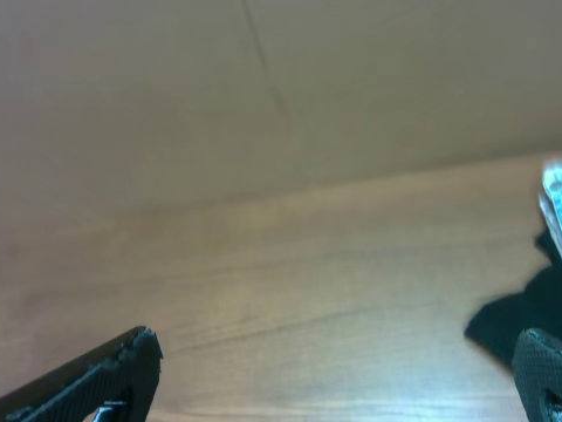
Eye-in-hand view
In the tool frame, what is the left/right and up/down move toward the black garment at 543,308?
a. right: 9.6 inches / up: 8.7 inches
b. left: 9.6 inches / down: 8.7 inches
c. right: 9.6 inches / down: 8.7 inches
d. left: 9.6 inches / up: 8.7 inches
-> c. right: 9.6 inches / down: 8.7 inches
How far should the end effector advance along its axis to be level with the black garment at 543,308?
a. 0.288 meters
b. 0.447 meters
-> a. 0.288 meters
